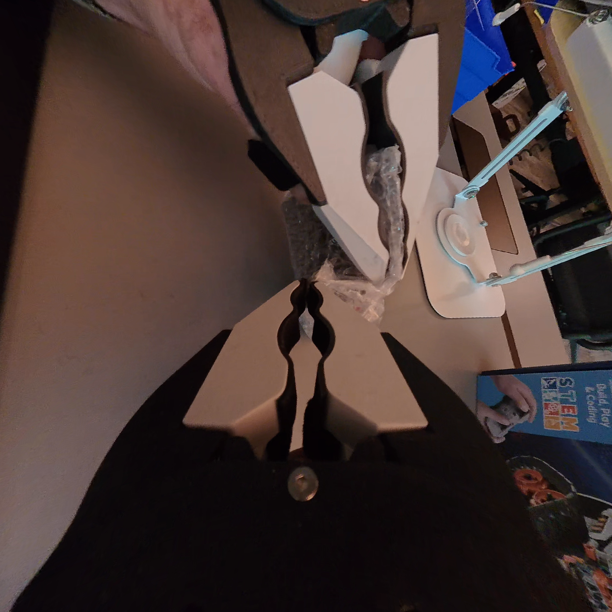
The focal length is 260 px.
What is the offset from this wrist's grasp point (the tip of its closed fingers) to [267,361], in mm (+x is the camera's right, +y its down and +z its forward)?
(-13, 32, -71)

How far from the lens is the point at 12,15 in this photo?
6.38 inches

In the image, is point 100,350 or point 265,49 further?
point 100,350

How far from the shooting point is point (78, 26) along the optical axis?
194 mm

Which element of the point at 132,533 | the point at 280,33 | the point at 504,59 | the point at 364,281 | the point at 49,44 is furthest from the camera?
the point at 504,59

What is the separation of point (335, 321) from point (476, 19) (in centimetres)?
53.9

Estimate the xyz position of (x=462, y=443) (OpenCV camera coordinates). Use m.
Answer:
(0.037, 0.032, 0.060)

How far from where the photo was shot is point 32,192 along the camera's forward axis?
0.16m

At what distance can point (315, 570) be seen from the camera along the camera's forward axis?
40 mm

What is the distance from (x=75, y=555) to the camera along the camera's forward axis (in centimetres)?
4.4

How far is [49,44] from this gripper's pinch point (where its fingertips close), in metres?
0.25

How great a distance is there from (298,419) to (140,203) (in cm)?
19.7

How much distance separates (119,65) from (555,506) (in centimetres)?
48.9

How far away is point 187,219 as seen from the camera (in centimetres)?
19.6

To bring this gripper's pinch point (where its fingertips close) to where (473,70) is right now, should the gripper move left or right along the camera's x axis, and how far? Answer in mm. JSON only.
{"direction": "right", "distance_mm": 217}

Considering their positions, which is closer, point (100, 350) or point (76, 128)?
point (100, 350)

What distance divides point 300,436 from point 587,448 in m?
0.23

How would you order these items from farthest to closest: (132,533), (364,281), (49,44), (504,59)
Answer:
(504,59), (49,44), (364,281), (132,533)

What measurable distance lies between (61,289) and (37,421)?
0.07m

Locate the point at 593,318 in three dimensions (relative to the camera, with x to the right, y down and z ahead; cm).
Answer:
(112.9, 4.9, 100.8)

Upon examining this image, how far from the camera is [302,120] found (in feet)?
0.30

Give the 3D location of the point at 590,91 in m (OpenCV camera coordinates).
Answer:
(0.232, -0.175, 0.209)

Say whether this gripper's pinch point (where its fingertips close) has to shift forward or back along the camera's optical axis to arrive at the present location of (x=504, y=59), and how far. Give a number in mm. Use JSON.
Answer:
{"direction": "forward", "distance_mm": 188}

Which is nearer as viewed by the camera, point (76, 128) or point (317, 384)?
point (317, 384)

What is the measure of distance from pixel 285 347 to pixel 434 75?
12.2 cm

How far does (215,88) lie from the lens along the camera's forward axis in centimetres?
10.7

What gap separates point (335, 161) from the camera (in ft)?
0.33
